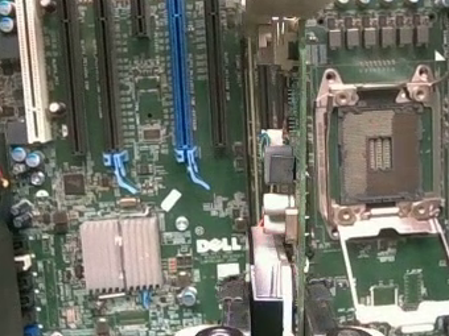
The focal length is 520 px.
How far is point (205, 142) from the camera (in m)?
0.306
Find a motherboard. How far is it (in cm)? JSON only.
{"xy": [140, 154], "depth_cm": 30.5}
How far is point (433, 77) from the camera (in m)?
0.311
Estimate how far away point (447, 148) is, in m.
0.316
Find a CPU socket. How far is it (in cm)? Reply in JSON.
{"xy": [371, 146], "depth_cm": 31.2}
